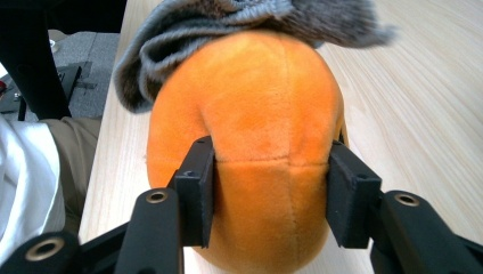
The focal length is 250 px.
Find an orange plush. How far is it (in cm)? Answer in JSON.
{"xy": [256, 142], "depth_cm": 8.0}
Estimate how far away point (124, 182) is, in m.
0.20
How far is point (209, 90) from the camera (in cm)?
9.0
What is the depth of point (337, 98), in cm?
9.0
